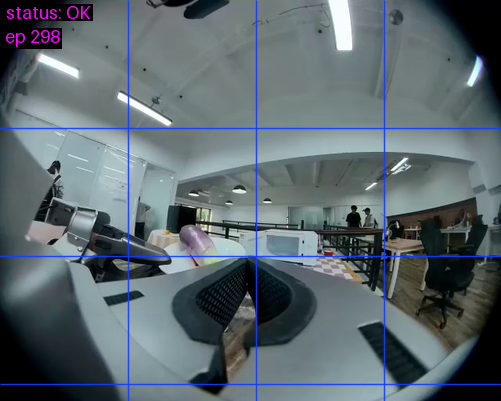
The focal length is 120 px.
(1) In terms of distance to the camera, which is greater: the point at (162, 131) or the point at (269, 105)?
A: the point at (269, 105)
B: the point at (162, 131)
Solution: B
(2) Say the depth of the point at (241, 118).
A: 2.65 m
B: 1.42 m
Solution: A
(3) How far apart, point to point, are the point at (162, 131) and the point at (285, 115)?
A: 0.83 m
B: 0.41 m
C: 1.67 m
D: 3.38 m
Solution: D
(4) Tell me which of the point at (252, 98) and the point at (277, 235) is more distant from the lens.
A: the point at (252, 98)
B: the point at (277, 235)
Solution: A
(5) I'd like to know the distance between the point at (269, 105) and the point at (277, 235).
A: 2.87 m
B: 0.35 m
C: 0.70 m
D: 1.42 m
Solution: A
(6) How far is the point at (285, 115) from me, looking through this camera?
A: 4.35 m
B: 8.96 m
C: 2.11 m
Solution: C
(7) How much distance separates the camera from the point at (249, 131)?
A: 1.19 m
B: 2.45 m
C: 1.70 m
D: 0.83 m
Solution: B
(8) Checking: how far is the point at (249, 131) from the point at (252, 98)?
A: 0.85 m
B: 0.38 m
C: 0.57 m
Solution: A
